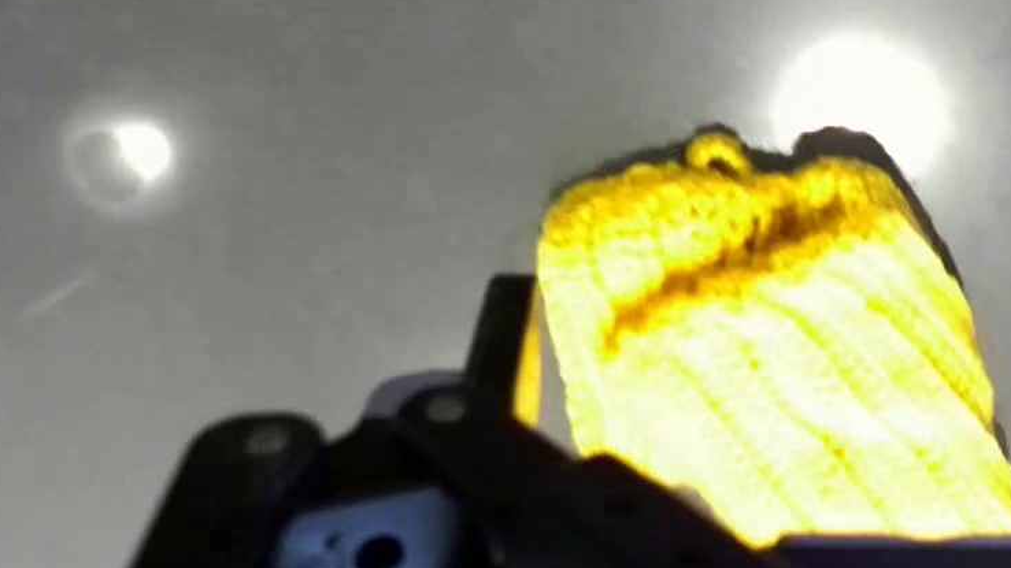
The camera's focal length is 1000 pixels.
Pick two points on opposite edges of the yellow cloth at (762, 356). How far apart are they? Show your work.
Actual size ≈ 16.0 cm
Opposite edges: (567, 404), (968, 307)
Apparent size = √((968 - 567)² + (404 - 307)²) = 413 px
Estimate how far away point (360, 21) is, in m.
0.390
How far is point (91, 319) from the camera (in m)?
0.466
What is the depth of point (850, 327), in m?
0.350
